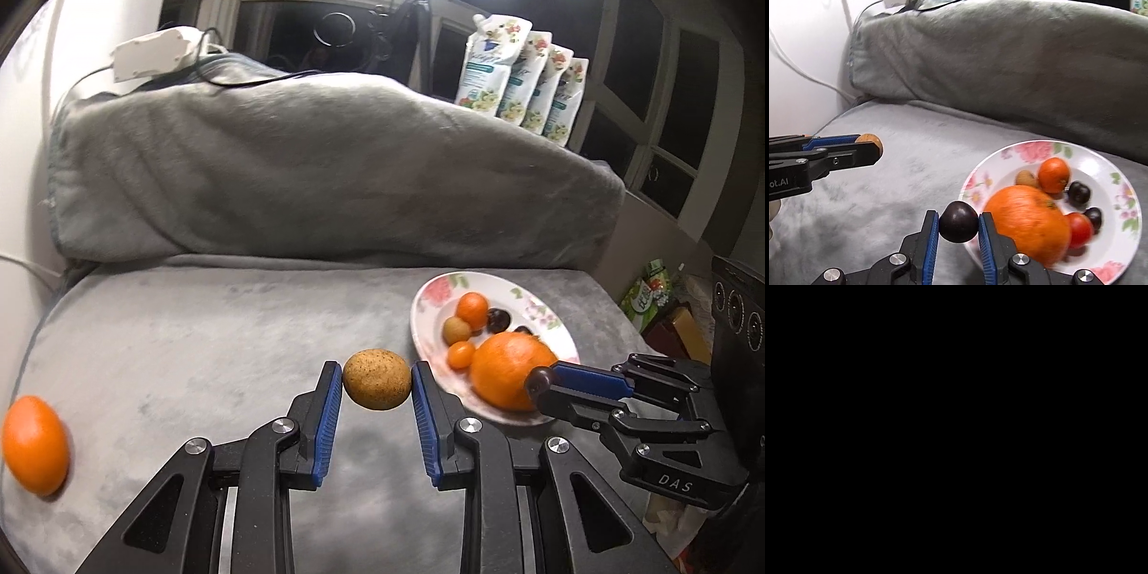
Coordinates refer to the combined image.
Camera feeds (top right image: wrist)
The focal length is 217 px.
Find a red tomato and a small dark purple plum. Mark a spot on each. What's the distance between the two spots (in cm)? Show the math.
Red tomato: pixel (1081, 229), depth ≈ 15.1 cm
Small dark purple plum: pixel (958, 222), depth ≈ 11.9 cm
Gap in the image plane ≈ 10.4 cm
Depth gap = 15.1 − 11.9 = 3.2 cm
Total distance = √(gap in the image plane² + depth gap²) = √(10.4² + 3.2²) = 10.9 cm
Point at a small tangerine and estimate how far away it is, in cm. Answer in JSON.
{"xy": [1054, 169], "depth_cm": 20.1}
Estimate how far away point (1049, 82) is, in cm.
24.8
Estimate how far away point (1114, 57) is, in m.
0.180
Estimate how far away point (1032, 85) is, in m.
0.262
